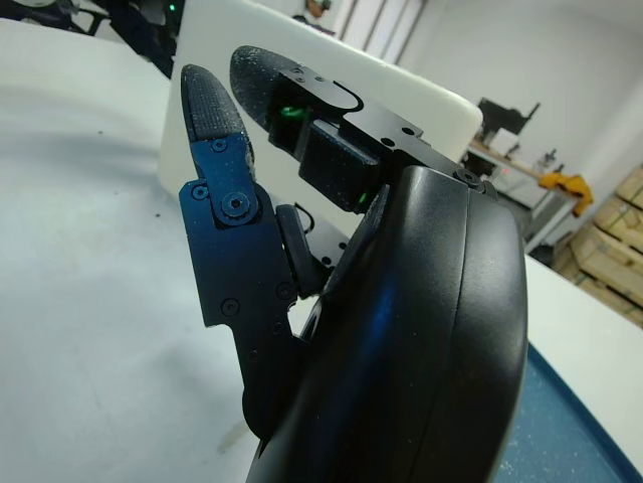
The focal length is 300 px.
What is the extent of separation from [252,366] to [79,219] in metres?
0.189

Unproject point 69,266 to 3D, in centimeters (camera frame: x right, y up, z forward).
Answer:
(-13.2, -1.6, 16.3)

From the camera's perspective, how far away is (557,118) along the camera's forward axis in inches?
102.88

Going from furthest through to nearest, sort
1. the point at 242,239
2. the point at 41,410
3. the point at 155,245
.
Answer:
1. the point at 155,245
2. the point at 41,410
3. the point at 242,239

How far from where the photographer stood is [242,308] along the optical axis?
70 mm

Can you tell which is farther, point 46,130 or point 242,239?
point 46,130

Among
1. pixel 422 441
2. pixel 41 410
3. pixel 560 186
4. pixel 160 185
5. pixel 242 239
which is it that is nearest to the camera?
pixel 422 441

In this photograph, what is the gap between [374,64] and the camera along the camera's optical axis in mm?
175

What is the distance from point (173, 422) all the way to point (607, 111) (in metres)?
3.531

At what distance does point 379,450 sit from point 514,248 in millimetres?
49

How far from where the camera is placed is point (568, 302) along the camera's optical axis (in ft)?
1.248

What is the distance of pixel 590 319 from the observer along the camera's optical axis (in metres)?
0.362

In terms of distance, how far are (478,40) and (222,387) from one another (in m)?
3.838

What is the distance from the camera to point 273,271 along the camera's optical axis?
0.072m

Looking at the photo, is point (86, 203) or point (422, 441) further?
point (86, 203)

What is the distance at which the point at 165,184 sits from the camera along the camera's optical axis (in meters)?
0.255

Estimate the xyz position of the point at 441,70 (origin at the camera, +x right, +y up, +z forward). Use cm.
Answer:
(139.6, 176.3, 321.2)

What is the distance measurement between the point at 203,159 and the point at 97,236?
15.3 cm

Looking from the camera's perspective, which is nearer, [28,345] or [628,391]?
[28,345]

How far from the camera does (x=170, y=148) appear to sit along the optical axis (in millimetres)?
241

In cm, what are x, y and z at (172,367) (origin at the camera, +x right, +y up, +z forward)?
(-6.5, -6.2, 14.2)

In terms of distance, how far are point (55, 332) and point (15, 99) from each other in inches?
11.81

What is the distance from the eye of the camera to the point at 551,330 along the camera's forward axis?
1.001 ft
